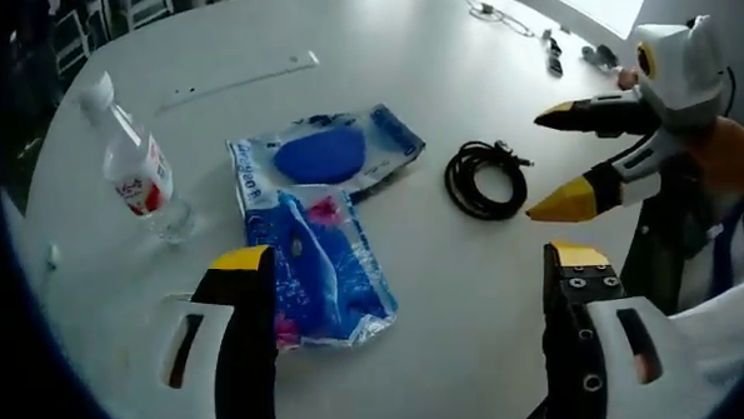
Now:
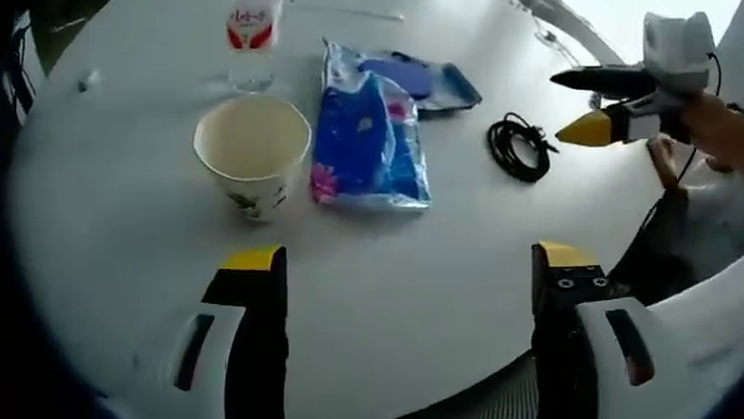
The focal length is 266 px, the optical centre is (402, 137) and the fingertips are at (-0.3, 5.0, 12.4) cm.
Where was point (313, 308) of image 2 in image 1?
out of view
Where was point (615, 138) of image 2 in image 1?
[603, 209]
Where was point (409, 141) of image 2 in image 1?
[354, 248]
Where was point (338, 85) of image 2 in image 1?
[257, 201]
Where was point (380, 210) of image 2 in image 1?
[345, 348]
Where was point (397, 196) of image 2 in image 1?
[358, 327]
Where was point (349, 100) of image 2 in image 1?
[273, 218]
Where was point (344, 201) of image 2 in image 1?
[308, 345]
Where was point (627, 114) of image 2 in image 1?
[617, 178]
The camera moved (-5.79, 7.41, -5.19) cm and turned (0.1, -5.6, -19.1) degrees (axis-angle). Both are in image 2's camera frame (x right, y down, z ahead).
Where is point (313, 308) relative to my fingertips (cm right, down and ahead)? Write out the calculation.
Match in image 1: out of view, so can't triangulate
Depth ≈ 15.4 cm
Right of the camera ≈ -6.4 cm
Down from the camera ≈ 12.3 cm
From the fingertips = (right, down, depth) - fingertips = (-6.4, 12.3, 15.4) - (-0.3, 5.0, 12.4) = (-6.1, 7.3, 3.0) cm
Would the fingertips close on that exact spot? no
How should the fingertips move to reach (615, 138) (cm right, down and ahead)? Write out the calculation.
Match in image 1: (603, 209)
Lens distortion: too large to triangulate
Depth ≈ 16.4 cm
Right of the camera ≈ 17.3 cm
Down from the camera ≈ 0.1 cm
From the fingertips = (right, down, depth) - fingertips = (17.3, 0.1, 16.4) - (-0.3, 5.0, 12.4) = (17.6, -4.9, 4.0) cm
Would the fingertips close on that exact spot? no
